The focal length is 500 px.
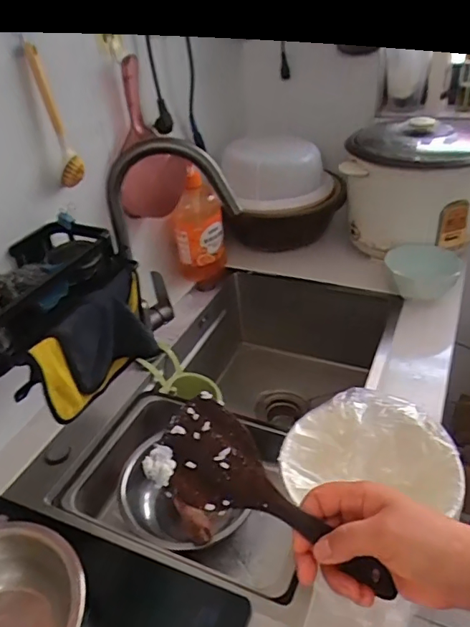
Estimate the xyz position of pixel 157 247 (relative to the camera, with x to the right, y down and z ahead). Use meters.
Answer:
(-0.162, -0.137, 1.044)

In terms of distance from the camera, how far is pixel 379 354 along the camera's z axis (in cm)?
110.1

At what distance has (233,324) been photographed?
1207mm

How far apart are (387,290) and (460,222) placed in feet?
0.768

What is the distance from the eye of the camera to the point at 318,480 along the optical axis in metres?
0.608

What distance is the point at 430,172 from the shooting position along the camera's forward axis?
3.329ft

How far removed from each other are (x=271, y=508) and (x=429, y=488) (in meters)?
0.309

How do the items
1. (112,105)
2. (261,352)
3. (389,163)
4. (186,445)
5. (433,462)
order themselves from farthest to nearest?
(261,352)
(389,163)
(112,105)
(433,462)
(186,445)

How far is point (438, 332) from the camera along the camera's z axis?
1.041m

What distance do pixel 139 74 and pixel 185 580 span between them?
2.579 feet

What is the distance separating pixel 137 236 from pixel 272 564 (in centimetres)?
64.1

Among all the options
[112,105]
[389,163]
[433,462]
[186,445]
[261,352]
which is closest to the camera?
[186,445]

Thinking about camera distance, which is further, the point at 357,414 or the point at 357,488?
the point at 357,414

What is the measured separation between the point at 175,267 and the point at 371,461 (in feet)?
2.060

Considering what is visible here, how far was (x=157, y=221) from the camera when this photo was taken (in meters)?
1.002

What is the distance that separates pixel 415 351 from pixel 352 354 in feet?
0.475

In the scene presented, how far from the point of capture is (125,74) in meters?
0.836

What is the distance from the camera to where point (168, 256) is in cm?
107.3

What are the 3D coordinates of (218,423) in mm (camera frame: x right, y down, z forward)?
(-12, 84, 382)

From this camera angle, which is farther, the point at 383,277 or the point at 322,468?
the point at 383,277

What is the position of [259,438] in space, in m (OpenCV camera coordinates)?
(0.038, 0.198, 0.790)

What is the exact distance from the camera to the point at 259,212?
3.873 feet

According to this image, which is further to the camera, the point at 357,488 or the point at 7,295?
the point at 7,295
